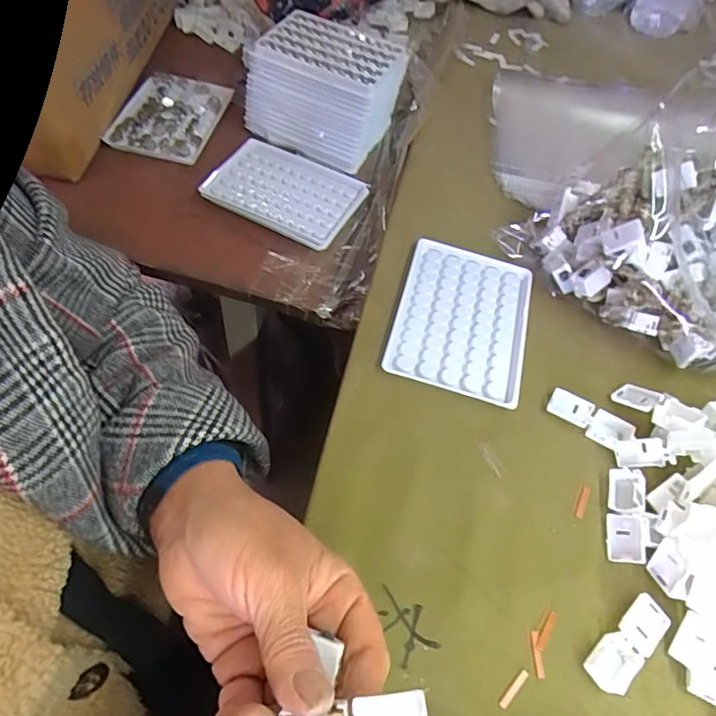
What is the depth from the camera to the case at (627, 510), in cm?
30.6
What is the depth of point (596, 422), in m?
0.336
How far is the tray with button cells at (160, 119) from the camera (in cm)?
51.9
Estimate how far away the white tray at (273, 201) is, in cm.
47.6
